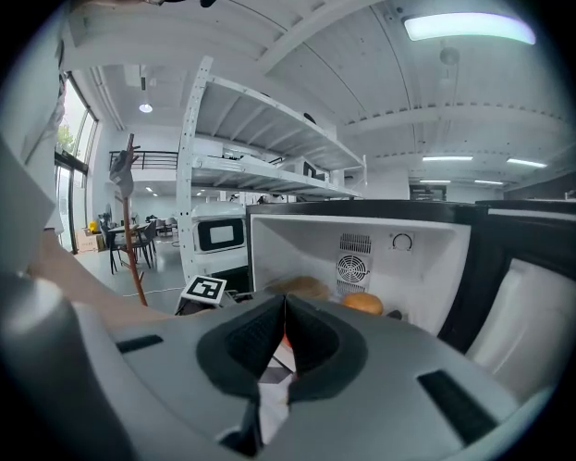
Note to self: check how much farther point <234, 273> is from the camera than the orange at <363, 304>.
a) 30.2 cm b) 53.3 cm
b
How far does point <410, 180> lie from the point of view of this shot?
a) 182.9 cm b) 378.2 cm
b
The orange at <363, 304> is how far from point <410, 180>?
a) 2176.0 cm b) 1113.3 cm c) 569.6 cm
c
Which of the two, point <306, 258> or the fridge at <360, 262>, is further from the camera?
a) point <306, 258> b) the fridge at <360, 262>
a
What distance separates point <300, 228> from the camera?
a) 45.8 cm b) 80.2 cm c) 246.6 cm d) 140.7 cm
a
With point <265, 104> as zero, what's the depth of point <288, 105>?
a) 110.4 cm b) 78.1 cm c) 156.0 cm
b
